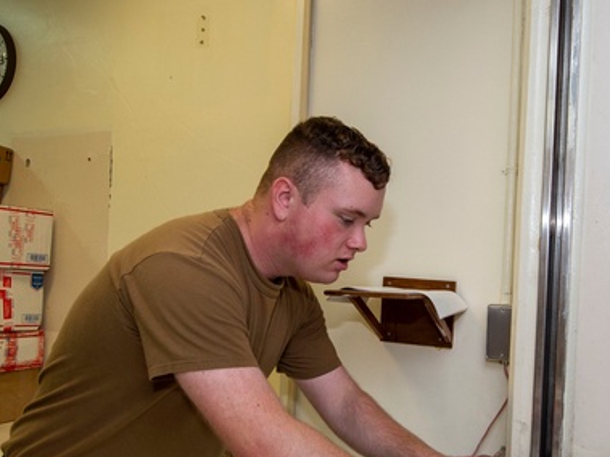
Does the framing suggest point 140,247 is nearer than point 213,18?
Yes

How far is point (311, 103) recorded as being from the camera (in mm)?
1893

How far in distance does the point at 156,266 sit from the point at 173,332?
14 cm

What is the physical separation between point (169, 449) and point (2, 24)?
244cm

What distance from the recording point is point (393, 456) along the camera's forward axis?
4.89ft

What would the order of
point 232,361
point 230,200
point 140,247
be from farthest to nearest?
point 230,200
point 140,247
point 232,361

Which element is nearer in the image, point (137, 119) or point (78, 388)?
point (78, 388)

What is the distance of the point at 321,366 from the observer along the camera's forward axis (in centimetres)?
164

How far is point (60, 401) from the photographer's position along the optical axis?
4.71 feet

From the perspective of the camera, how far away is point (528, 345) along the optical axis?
139 centimetres

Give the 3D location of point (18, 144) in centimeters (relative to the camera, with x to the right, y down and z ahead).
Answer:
(-114, -33, 307)

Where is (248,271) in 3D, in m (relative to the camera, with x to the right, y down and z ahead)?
(-0.11, 0.09, 1.47)

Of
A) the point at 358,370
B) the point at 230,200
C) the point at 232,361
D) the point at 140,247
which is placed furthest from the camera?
the point at 230,200

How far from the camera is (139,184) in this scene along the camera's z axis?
8.81 feet

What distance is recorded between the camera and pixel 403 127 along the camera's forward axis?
1739 mm

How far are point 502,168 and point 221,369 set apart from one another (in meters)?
0.82

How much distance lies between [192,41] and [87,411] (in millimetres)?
1600

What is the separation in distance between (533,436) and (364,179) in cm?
65

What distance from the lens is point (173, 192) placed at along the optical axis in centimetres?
259

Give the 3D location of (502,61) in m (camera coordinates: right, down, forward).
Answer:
(0.48, -0.39, 1.60)

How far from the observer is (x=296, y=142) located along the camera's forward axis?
148 centimetres

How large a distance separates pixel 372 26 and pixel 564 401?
1066mm

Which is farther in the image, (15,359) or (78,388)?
(15,359)
